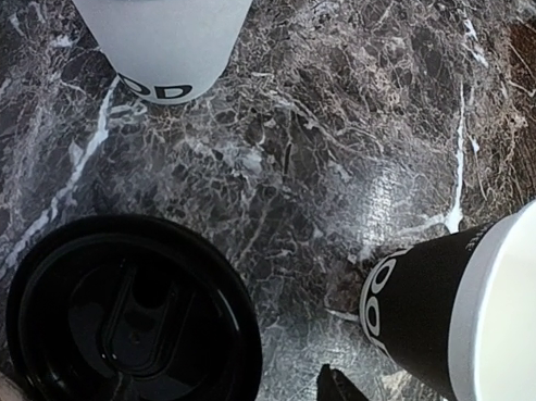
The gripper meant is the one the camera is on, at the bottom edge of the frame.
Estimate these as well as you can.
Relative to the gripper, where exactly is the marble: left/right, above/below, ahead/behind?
right: 3.7 inches; up: 1.8 inches; forward: 5.8 inches
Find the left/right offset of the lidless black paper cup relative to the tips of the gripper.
right: 2.8 inches
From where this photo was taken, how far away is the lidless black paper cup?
roughly 3.4 inches
